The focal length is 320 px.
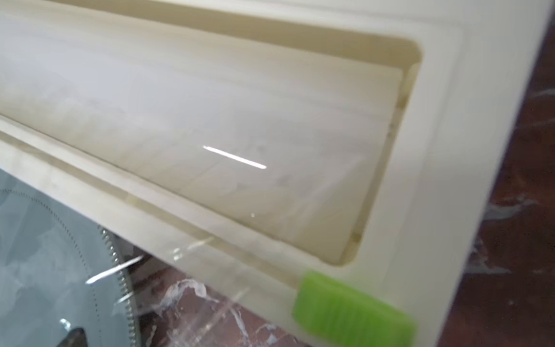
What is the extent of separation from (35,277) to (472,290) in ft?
0.709

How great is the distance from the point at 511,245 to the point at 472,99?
0.093m

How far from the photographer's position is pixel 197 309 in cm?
16.6

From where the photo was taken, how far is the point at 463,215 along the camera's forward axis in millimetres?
80

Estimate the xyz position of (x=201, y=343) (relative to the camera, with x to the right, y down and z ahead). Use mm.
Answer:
(-40, 81, 165)

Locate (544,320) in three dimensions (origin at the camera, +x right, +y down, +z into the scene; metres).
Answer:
(0.092, 0.049, 0.149)

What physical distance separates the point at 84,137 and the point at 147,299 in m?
0.097

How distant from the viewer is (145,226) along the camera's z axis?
99 mm

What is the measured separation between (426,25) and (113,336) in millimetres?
179

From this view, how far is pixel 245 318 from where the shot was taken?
0.163 meters

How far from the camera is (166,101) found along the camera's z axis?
10.7cm

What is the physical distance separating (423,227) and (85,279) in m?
0.164

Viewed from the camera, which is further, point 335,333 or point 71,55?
point 71,55

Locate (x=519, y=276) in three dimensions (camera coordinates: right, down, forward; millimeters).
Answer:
(86, 35, 150)

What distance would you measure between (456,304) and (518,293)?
20mm

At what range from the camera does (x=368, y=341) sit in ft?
0.263

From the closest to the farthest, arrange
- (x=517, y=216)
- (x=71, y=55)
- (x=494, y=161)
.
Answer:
1. (x=494, y=161)
2. (x=71, y=55)
3. (x=517, y=216)

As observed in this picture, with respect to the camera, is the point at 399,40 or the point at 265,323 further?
the point at 265,323

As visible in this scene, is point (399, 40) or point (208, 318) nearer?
point (399, 40)

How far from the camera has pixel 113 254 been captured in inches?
6.10

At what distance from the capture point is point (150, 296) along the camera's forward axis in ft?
0.559

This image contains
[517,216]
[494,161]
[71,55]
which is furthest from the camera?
[517,216]

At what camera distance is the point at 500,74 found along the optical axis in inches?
3.16
